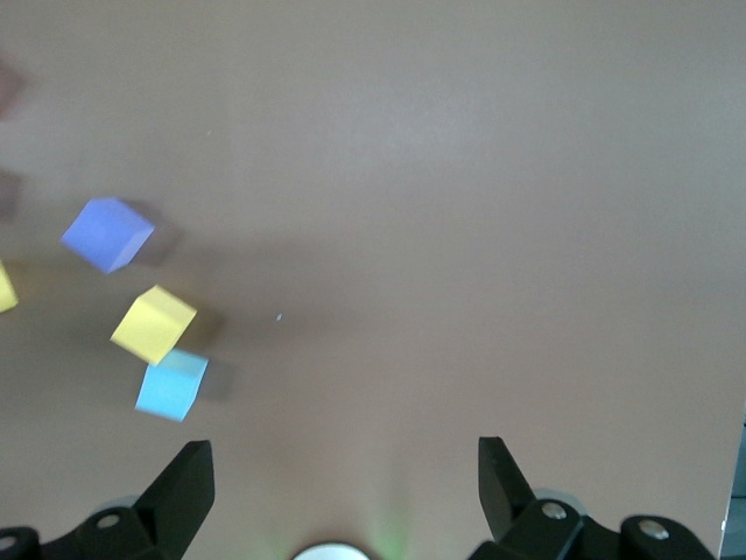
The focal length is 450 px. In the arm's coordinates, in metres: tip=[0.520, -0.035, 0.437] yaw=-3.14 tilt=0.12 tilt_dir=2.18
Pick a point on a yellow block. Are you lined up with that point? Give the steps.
Yellow block: pixel (159, 317)
Spot straight below the gripper: (340, 255)
Gap right in the image ≈ -0.217 m
Gap up in the image ≈ -0.060 m
Image right, in the arm's axes = (cos(yaw), sin(yaw)) = (cos(-3.14), sin(-3.14)) = (-1.000, -0.002)
Image up, in the arm's axes = (-sin(yaw), cos(yaw)) = (0.002, -1.000)
Move = gap right × image right + gap up × image up = -0.217 × (-1.000, -0.002) + (-0.060) × (0.002, -1.000) = (0.217, 0.060) m
New position = tip + move = (0.520, -0.035) + (0.217, 0.060) = (0.737, 0.025) m
Length of the move = √(0.217² + 0.060²) = 0.225 m
Lined up (within 0.02 m)? 0.225 ≥ 0.02, so no
